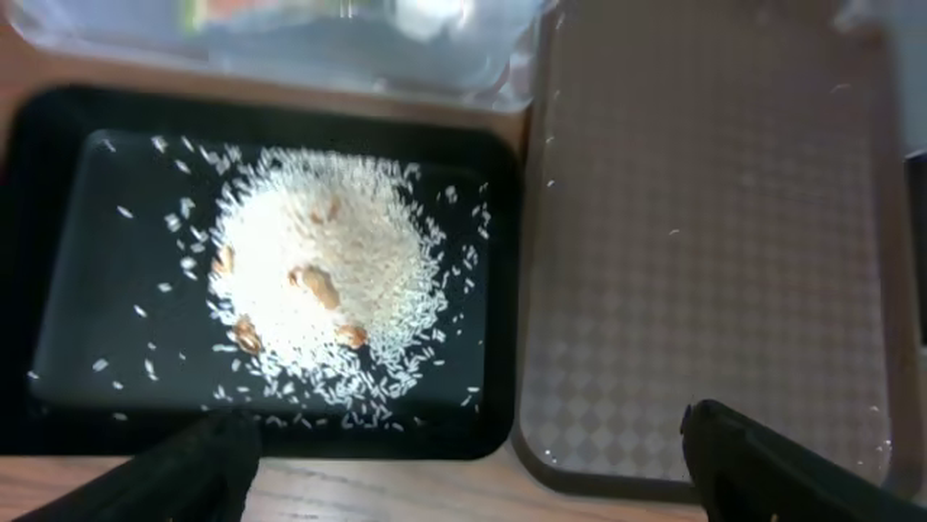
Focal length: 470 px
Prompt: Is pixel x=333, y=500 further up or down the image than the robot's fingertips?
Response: Down.

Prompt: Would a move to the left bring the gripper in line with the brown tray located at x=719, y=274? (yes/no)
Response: No.

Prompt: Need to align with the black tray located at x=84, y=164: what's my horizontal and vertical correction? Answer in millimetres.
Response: left 226; up 3

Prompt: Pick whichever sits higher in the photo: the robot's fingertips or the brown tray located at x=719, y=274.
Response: The brown tray located at x=719, y=274.

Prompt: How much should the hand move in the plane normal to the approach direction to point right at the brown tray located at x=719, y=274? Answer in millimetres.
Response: right 178; down 82

